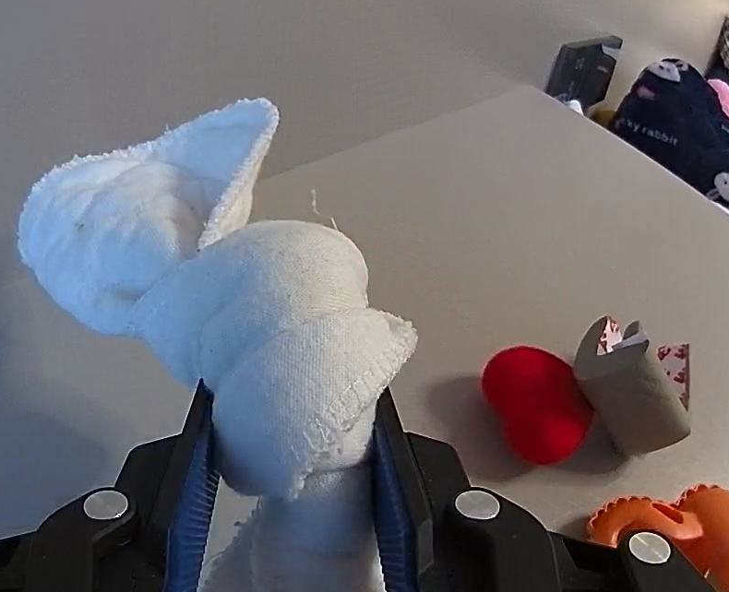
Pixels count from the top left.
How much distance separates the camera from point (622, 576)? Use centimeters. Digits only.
6.8

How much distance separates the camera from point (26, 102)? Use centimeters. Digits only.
16.7

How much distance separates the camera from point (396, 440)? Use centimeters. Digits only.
9.9

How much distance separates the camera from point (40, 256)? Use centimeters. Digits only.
14.4

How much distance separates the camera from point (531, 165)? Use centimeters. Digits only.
37.6

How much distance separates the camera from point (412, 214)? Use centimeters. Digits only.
30.5

